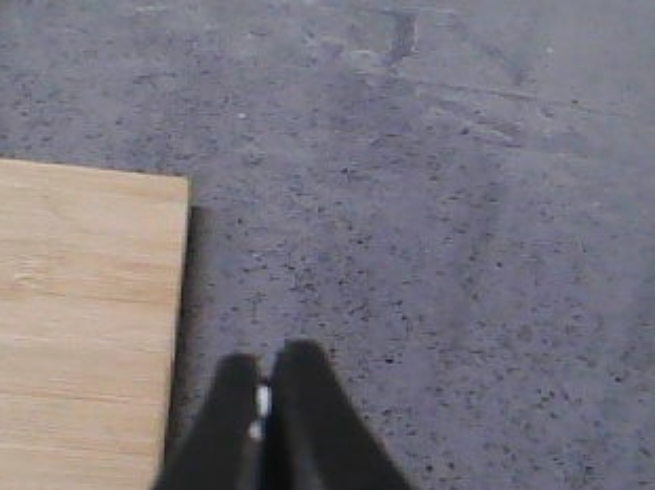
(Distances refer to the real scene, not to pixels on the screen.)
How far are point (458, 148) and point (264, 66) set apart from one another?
12.1 cm

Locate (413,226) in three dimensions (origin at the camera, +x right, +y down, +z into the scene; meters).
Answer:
(0.038, -0.008, 0.456)

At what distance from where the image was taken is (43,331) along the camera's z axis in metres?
0.336

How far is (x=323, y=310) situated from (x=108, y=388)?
0.103 metres

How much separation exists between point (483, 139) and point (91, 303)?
10.01 inches

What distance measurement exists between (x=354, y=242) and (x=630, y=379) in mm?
118

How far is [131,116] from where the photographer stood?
49.8 centimetres

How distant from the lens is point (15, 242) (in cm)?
37.0

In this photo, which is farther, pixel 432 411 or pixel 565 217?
pixel 565 217

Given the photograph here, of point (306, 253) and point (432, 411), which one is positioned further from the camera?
point (306, 253)

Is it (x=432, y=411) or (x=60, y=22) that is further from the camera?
(x=60, y=22)

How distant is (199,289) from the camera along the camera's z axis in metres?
0.395

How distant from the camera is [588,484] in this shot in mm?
349

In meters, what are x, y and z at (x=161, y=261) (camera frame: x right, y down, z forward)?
(-0.060, 0.006, 0.376)

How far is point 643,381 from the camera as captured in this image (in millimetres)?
395

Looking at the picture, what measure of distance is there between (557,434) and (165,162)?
208 millimetres

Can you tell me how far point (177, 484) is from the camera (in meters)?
0.086

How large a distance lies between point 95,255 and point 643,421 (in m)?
0.201

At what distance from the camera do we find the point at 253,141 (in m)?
0.496

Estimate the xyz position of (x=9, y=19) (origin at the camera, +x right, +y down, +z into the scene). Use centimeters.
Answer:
(-17.9, -12.6, 56.7)

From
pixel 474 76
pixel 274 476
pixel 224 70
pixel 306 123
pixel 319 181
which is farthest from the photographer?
pixel 474 76

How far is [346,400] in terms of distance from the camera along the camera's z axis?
0.329ft

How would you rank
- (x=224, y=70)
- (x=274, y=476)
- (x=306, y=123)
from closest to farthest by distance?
(x=274, y=476)
(x=306, y=123)
(x=224, y=70)
